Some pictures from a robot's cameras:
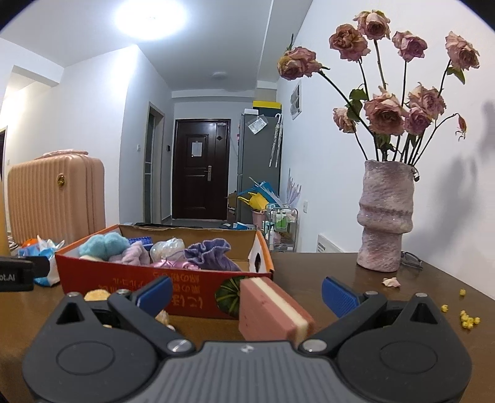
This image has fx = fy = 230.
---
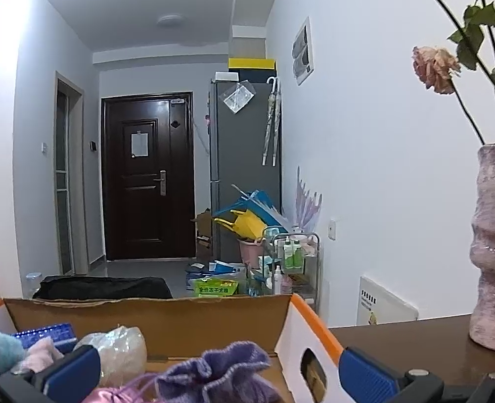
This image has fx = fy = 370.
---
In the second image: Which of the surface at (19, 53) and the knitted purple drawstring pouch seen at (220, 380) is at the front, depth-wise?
the knitted purple drawstring pouch seen at (220, 380)
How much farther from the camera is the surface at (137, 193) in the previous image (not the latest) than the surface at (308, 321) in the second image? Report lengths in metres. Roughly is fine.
2.7 m
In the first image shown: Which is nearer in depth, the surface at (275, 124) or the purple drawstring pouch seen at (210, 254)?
the purple drawstring pouch seen at (210, 254)
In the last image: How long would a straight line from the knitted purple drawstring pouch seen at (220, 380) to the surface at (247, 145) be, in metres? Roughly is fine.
about 2.7 m
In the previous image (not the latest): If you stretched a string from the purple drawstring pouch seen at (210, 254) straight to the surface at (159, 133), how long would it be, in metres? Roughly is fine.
about 4.0 m
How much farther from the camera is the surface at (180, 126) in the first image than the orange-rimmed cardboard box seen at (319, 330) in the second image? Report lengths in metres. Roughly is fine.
4.0 m
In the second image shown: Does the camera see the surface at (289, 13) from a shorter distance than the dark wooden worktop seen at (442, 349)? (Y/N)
N
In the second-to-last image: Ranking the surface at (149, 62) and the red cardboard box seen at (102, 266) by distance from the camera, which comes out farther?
the surface at (149, 62)
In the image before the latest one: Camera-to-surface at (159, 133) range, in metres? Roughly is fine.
about 3.6 m
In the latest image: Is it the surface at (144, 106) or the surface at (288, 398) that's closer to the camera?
the surface at (288, 398)
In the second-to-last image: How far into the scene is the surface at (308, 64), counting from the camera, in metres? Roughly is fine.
about 0.3 m
